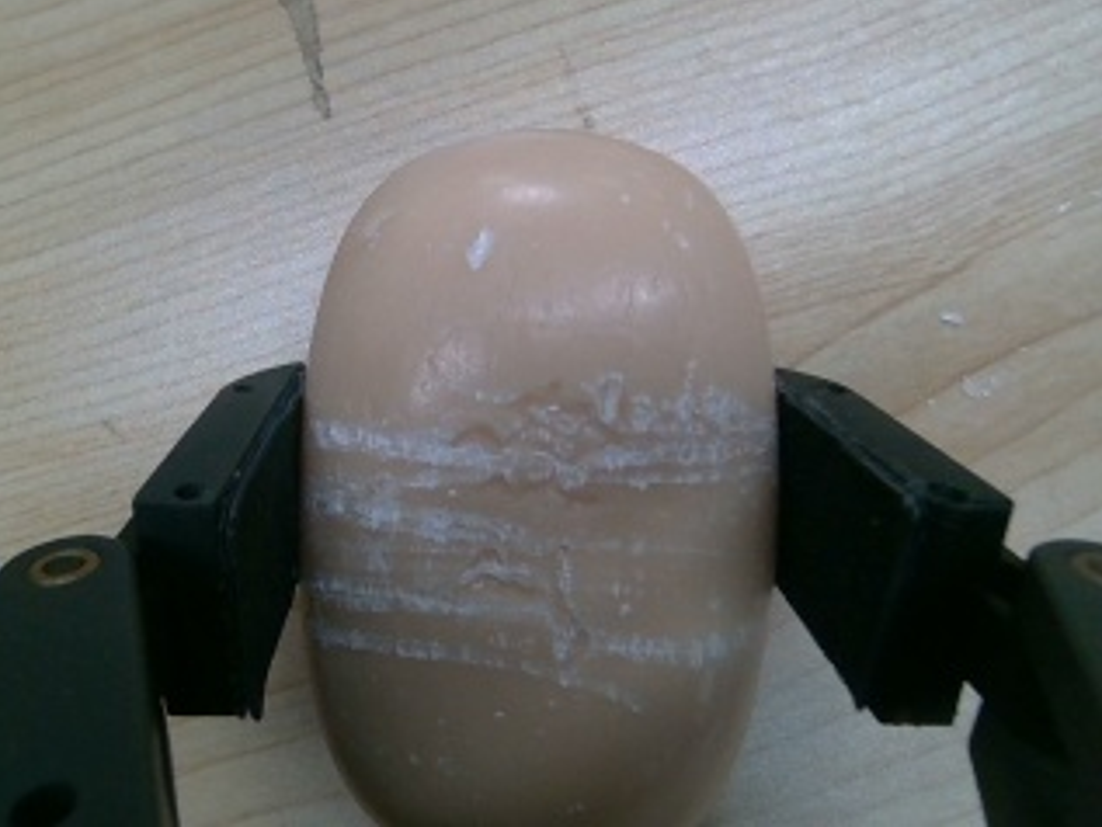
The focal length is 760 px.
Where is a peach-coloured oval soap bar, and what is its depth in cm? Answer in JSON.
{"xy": [540, 401], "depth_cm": 7.1}
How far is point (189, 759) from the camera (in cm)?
11.4
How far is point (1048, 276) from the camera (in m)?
0.104
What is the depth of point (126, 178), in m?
0.113
